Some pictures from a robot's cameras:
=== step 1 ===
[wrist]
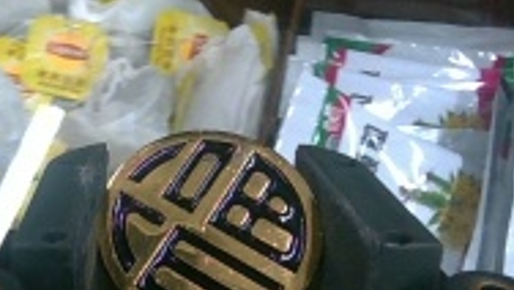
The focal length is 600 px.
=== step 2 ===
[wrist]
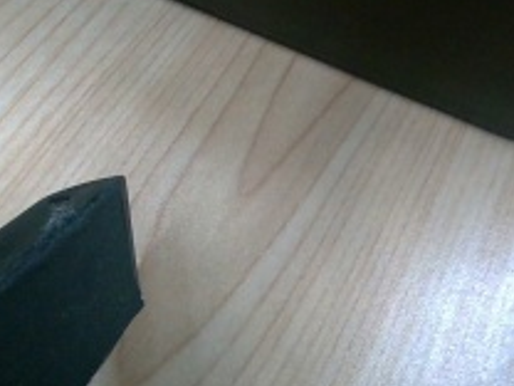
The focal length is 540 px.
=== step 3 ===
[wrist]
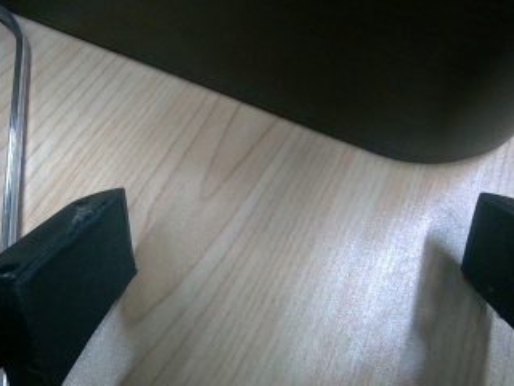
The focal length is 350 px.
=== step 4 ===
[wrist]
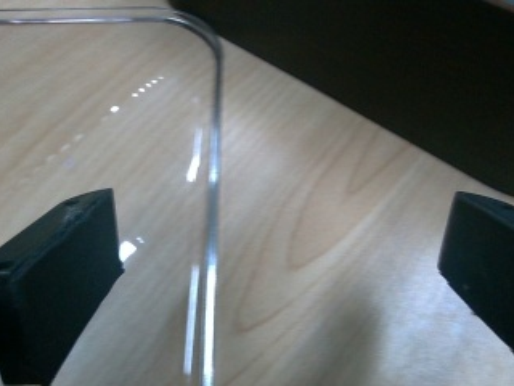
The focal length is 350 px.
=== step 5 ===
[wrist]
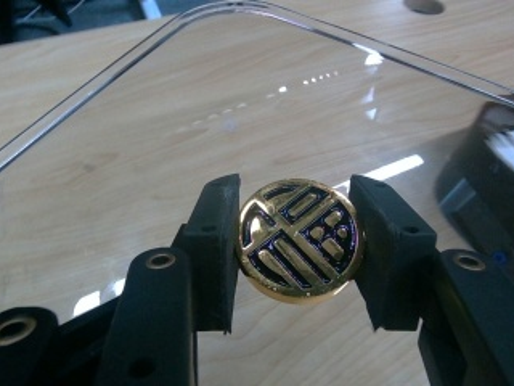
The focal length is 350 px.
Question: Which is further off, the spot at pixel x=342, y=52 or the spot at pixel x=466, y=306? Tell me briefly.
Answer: It's the spot at pixel x=342, y=52.

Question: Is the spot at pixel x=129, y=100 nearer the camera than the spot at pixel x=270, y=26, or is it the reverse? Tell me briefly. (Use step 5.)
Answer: It looks like the spot at pixel x=129, y=100 is nearer.

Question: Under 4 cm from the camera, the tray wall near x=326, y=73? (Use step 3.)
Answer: No.

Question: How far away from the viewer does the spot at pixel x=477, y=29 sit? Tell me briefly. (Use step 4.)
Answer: The depth is 10.3 cm.

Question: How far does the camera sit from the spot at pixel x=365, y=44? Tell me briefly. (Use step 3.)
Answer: 7.8 cm or so.

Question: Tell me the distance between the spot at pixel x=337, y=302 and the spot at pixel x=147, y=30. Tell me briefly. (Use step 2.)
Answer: approx 7.5 cm

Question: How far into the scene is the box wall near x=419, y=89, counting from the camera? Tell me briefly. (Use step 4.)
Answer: That's 12.9 cm.

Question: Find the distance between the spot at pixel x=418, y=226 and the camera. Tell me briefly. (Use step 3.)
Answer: It's about 10.0 cm away.

